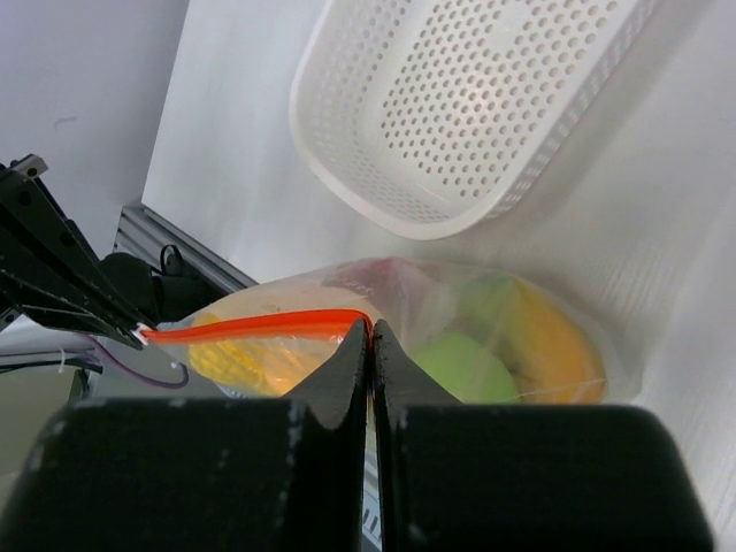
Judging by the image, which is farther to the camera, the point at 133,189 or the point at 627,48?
the point at 133,189

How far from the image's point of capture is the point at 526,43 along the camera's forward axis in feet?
1.16

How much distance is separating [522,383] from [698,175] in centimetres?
17.4

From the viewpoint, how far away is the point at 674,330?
0.944ft

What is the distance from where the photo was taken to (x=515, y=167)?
0.912ft

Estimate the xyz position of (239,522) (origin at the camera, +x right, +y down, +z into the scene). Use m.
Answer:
(-0.009, 0.016, 0.030)

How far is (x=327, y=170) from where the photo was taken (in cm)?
37.0

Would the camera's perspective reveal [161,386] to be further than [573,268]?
Yes

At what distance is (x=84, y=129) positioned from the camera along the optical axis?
74.8 cm

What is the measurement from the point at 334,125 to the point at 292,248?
0.501ft

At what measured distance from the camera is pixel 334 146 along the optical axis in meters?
0.41

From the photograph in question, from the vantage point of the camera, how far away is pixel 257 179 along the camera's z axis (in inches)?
22.22

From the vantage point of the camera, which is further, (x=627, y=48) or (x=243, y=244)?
(x=243, y=244)

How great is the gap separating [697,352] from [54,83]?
0.89 metres

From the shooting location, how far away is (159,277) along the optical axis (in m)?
0.59

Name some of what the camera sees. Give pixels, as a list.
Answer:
- zipper (265,327)
- green apple (466,368)

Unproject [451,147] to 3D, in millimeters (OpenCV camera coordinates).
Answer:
(68, -115, 393)

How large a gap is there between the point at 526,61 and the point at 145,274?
1.593 feet
